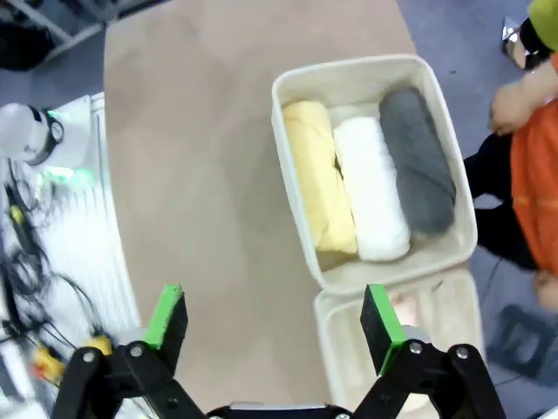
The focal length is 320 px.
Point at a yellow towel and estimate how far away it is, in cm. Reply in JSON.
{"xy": [307, 118], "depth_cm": 42.4}
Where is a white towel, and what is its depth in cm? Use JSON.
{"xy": [364, 161], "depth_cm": 42.2}
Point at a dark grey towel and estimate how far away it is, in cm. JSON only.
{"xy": [425, 182], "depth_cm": 37.6}
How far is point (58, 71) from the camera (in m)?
1.424
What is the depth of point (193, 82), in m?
0.511
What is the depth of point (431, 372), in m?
0.084
